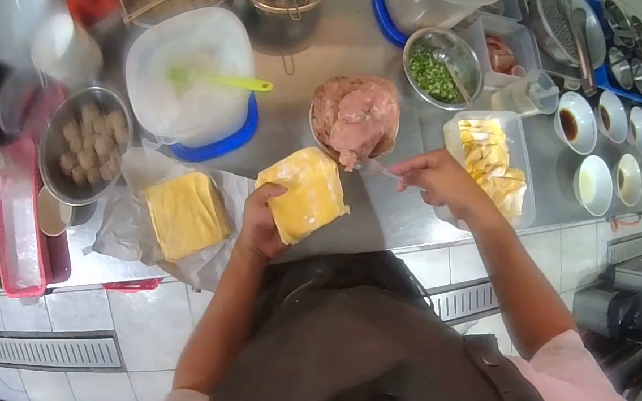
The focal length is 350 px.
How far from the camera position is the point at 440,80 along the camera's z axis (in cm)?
64.8

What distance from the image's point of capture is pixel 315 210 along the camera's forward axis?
1.774 feet

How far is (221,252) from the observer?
580mm

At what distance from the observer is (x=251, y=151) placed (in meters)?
0.603

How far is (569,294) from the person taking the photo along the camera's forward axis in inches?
72.94

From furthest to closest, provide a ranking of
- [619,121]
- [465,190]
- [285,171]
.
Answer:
[619,121] → [285,171] → [465,190]

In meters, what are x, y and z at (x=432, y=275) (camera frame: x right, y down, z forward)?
(0.544, 0.370, 1.619)

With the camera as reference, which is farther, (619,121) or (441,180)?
(619,121)

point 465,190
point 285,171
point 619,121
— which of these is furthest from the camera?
point 619,121

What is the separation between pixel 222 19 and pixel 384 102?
27.0 cm

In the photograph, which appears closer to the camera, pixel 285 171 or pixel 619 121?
pixel 285 171

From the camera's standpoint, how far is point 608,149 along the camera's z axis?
2.439 feet

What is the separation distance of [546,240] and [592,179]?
4.010 feet

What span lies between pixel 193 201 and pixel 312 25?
446 mm

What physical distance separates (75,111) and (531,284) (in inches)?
29.73

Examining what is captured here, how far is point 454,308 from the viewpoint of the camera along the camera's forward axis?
1.618m

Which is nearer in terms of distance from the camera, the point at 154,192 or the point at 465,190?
the point at 465,190

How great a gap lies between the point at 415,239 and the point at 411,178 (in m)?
0.228

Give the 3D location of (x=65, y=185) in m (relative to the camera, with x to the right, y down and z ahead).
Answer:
(-0.487, -0.040, 0.525)

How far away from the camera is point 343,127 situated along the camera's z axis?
50.9cm

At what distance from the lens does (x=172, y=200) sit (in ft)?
1.804

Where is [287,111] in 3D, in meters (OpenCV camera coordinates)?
(-0.063, -0.161, 0.615)

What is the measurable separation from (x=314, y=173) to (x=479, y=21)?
0.472 m
